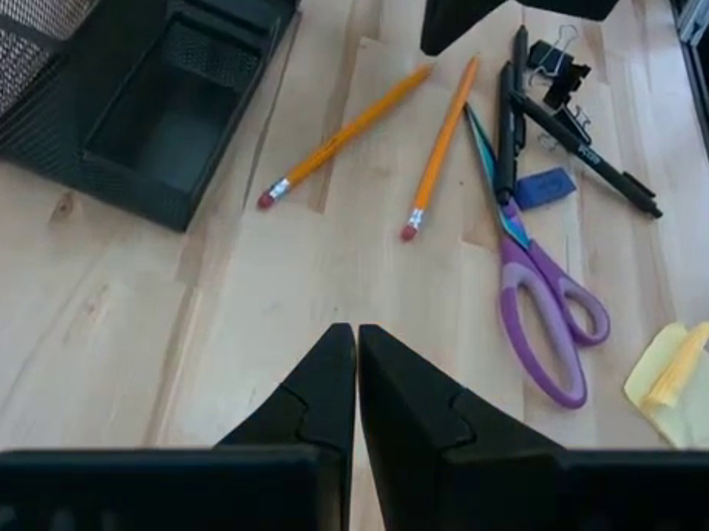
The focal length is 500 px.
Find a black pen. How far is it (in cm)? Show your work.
Location: (624, 182)
Edges: (514, 93), (661, 214)
Span in the image = √((661 - 514)² + (214 - 93)²) = 190 px
Physical span ≈ 13.9 cm
Depth = focal length × physical span / span in the image = 500 × 13.9 / 190 = 36.6 cm
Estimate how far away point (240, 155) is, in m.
0.286
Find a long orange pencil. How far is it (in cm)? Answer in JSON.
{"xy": [408, 84], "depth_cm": 34.5}
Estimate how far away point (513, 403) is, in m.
0.271
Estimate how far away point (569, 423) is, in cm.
27.5
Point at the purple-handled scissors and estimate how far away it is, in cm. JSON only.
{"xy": [532, 273], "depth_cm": 29.7}
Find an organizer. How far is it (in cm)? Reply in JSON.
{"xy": [107, 62], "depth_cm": 21.5}
